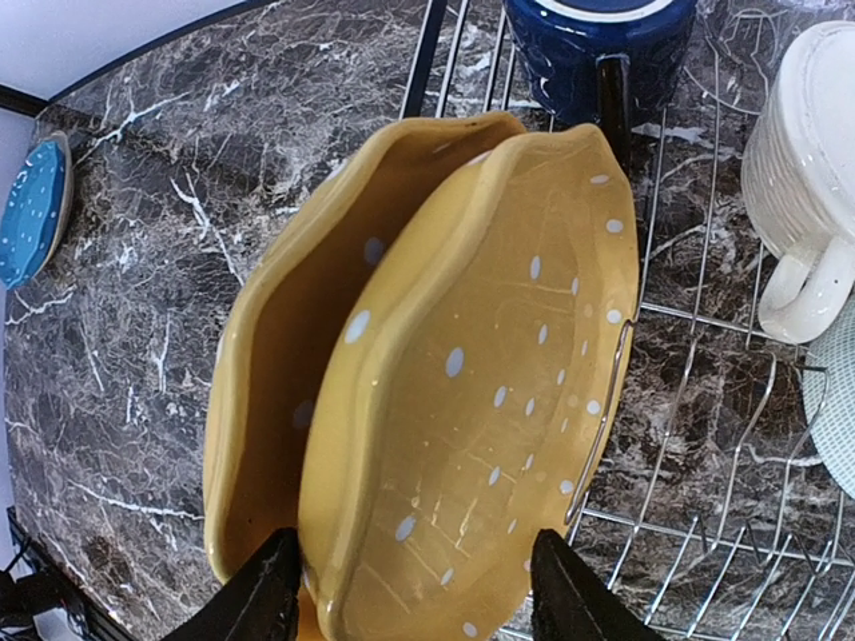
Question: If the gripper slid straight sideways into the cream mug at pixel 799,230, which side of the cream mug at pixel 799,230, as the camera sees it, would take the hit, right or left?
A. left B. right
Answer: A. left

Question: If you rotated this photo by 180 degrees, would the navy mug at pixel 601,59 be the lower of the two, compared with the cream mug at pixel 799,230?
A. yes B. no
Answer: A. yes

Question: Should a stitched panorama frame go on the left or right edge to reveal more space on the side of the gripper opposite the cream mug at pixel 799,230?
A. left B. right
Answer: A. left

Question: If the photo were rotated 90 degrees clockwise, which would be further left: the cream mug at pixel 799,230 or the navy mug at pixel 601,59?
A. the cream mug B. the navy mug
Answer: A. the cream mug

